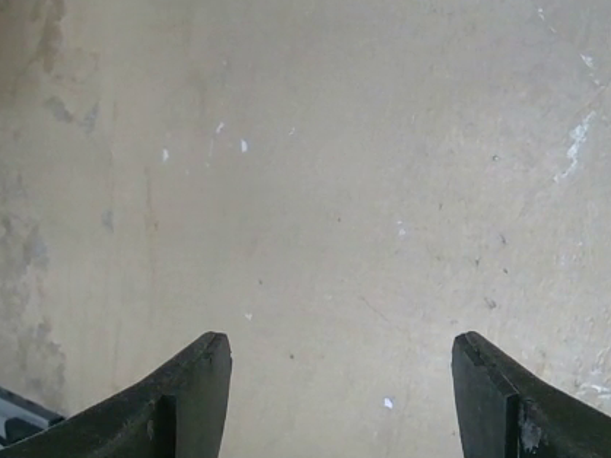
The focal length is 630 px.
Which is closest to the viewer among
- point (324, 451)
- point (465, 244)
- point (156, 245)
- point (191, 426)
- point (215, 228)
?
point (191, 426)

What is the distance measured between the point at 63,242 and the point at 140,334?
0.11 m

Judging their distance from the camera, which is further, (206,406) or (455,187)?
(455,187)

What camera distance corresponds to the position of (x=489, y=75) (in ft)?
0.88

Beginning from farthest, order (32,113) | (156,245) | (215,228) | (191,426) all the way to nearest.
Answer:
(32,113)
(156,245)
(215,228)
(191,426)

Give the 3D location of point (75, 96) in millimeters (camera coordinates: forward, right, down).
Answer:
(472, -165, -94)

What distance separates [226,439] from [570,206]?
27.4 cm

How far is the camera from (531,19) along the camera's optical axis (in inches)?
10.02

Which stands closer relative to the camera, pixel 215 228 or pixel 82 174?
pixel 215 228

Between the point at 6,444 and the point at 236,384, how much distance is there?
1.163 feet

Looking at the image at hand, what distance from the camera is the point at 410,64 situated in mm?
293

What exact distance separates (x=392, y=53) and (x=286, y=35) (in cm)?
6.7

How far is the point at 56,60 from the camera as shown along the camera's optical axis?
1.579ft

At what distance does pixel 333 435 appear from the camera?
0.35 metres

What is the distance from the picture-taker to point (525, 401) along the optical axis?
9.5 centimetres

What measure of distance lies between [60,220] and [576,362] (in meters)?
0.40

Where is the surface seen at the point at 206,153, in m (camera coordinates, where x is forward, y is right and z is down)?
(0.390, -0.059, -0.045)

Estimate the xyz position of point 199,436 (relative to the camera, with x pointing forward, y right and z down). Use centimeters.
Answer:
(11.6, -2.0, 3.9)

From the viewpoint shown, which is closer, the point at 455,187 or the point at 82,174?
the point at 455,187

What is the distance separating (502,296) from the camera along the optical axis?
0.906 feet

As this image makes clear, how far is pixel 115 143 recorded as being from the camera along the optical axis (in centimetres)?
44.8

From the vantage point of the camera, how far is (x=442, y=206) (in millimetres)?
291

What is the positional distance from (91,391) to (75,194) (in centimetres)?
16.2
